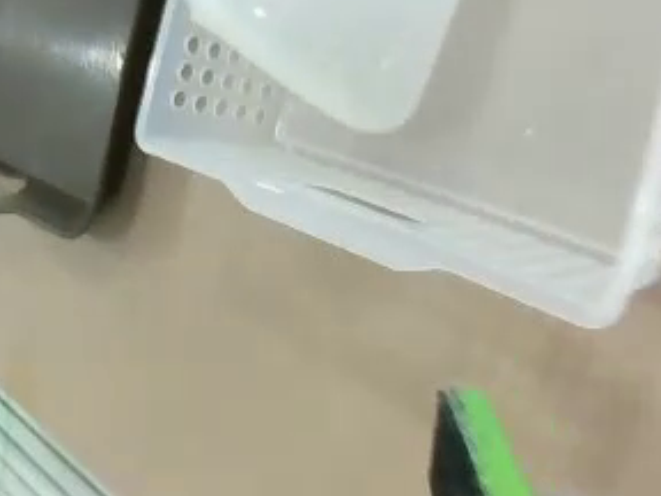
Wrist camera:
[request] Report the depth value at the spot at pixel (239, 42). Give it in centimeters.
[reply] Approximately 29.4 centimeters
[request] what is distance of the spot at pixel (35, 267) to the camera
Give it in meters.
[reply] Approximately 0.512 meters
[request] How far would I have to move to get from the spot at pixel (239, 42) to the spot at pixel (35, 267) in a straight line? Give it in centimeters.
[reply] Approximately 28.3 centimeters
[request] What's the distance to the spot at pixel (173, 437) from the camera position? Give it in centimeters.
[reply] Approximately 43.2 centimeters
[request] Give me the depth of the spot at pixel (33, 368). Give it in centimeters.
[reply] Approximately 51.2 centimeters
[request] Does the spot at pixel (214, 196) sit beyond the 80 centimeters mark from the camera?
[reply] No
